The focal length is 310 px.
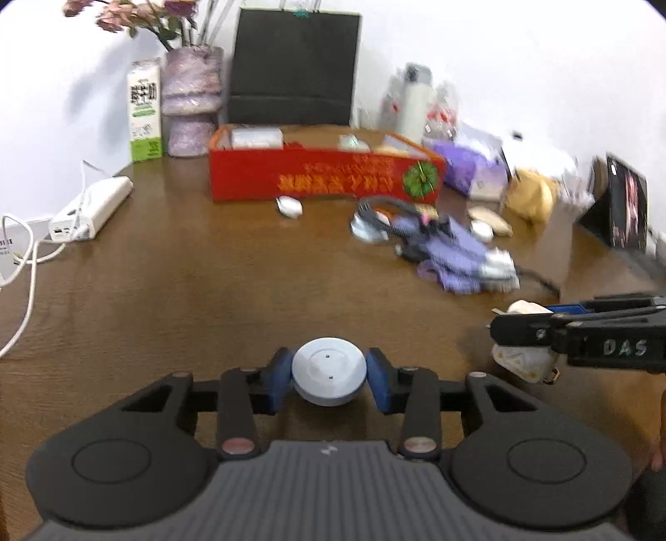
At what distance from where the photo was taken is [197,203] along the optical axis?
1.192ft

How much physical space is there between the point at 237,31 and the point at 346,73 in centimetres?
23.8

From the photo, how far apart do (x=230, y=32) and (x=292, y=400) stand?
729 mm

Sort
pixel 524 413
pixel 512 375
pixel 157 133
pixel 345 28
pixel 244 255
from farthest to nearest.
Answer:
pixel 157 133
pixel 345 28
pixel 244 255
pixel 512 375
pixel 524 413

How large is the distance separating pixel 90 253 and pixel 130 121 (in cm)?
41.9

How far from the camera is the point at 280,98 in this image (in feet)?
1.771

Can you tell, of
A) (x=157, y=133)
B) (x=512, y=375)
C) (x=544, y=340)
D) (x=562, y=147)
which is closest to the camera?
(x=544, y=340)

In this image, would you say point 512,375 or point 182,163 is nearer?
point 512,375

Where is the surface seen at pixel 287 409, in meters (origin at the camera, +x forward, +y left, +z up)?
(0.155, 0.024, -0.070)

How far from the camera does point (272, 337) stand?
0.197 meters

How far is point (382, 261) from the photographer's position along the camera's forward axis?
0.286m

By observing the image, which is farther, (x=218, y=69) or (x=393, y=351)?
(x=218, y=69)

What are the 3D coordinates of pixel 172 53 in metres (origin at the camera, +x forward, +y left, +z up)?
(0.427, 0.306, 0.435)

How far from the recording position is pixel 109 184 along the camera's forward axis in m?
0.342

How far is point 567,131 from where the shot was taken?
768 millimetres

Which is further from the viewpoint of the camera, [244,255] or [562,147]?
[562,147]

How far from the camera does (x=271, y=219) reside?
33.8 cm

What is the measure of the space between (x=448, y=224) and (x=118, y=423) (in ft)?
1.129

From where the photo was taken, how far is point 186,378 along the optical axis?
0.294 feet

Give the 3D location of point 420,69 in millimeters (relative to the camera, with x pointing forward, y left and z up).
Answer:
(518, -185, 431)

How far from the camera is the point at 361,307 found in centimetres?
23.0

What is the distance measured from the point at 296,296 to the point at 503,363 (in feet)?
0.505

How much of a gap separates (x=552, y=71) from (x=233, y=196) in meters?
1.038
